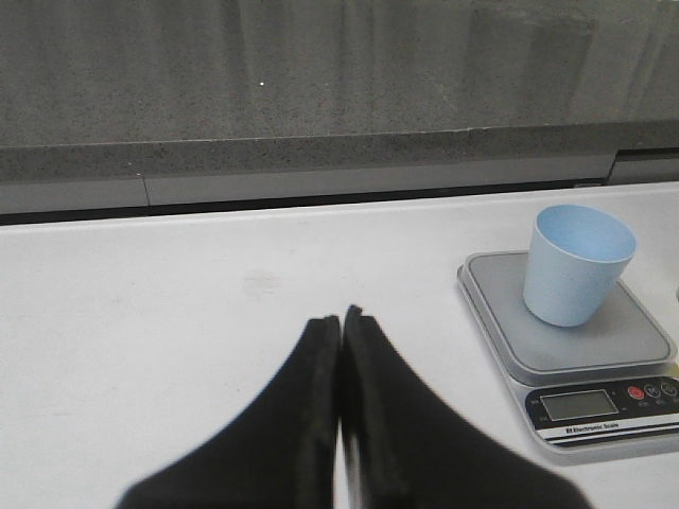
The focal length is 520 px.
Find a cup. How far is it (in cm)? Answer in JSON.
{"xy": [559, 292], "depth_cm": 41.2}
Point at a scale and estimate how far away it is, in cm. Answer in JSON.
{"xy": [595, 384], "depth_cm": 41.2}
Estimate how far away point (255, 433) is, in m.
0.071
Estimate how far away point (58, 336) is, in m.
0.458
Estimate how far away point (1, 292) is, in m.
0.499
